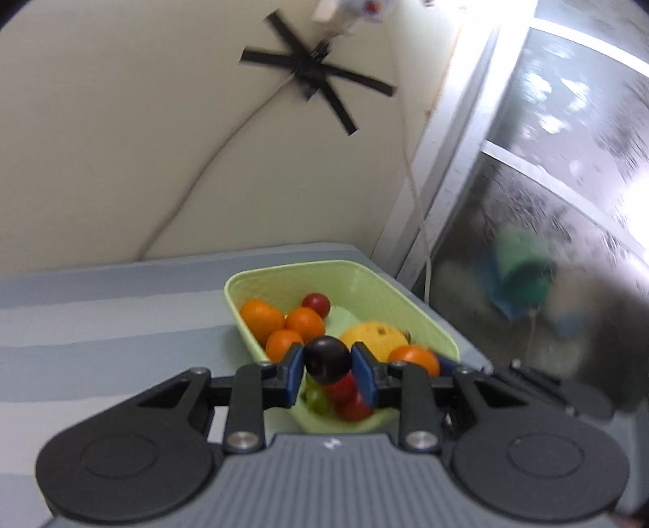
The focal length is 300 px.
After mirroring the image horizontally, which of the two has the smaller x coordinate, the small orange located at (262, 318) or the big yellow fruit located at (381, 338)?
The big yellow fruit
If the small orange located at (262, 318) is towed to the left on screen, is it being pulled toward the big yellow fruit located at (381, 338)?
No
